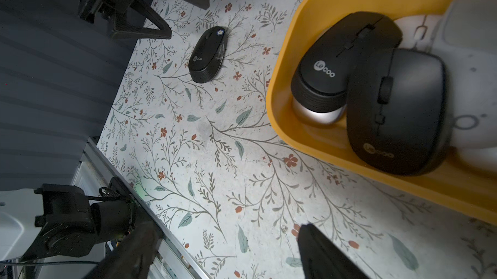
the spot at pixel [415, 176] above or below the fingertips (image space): Above
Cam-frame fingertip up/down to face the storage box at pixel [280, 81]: Up
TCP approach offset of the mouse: 258mm
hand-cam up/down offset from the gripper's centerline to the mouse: Up 54mm
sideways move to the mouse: Left 35mm
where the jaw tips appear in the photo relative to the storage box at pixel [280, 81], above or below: Below
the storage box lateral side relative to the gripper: Right
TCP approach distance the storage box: 130mm
